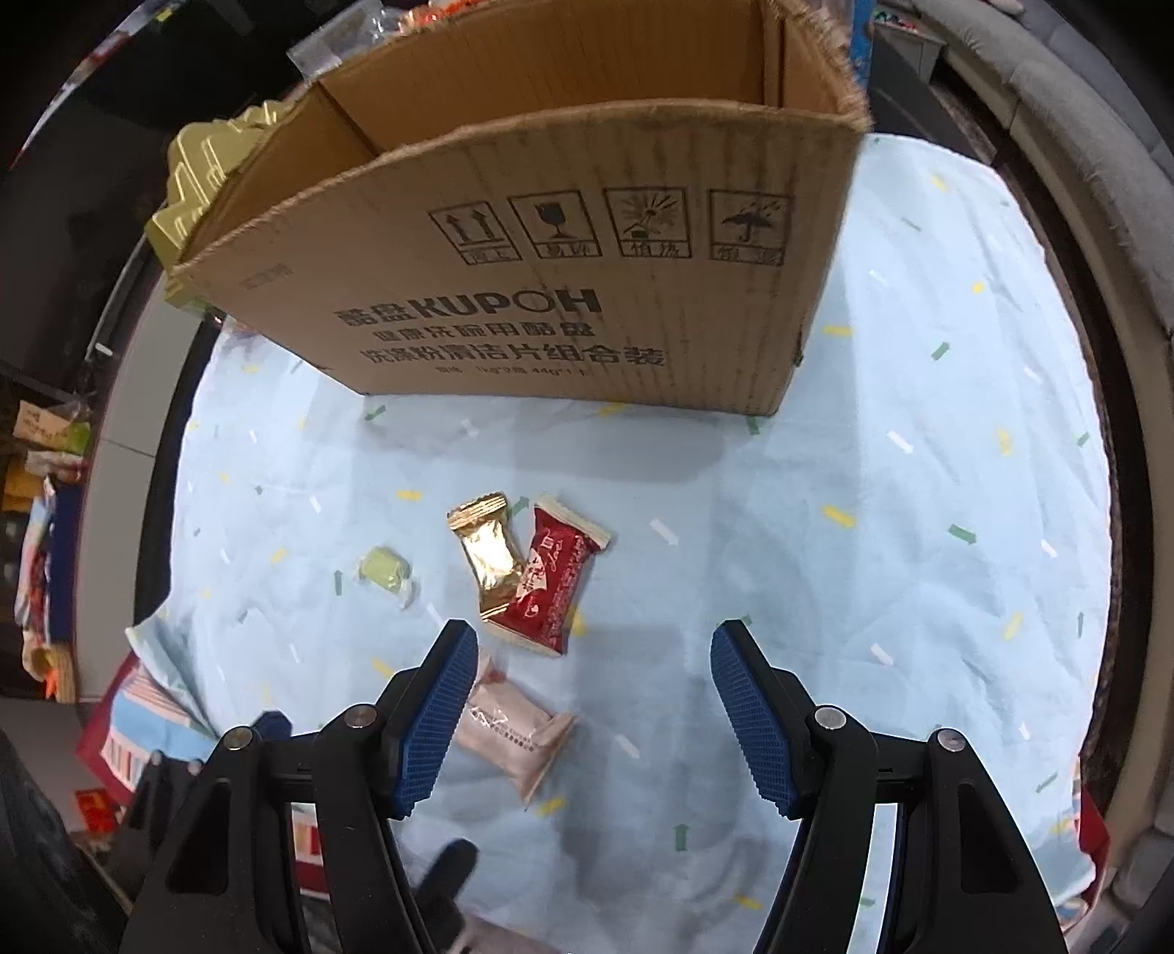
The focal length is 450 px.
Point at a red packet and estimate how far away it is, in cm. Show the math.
Position in the image: (569, 538)
Edge pixels: (522, 643), (577, 514)
Apparent size = sqrt((577 - 522)^2 + (643 - 514)^2) = 140 px
True size ≈ 6.0 cm
Distance = focal length * true size / apparent size = 450 * 6.0 / 140 = 19.3 cm
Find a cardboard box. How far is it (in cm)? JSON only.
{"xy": [596, 200], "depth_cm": 8.0}
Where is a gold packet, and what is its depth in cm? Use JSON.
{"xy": [478, 521], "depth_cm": 20.6}
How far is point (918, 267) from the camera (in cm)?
18.2
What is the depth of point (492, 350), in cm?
16.4
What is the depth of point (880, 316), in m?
0.184
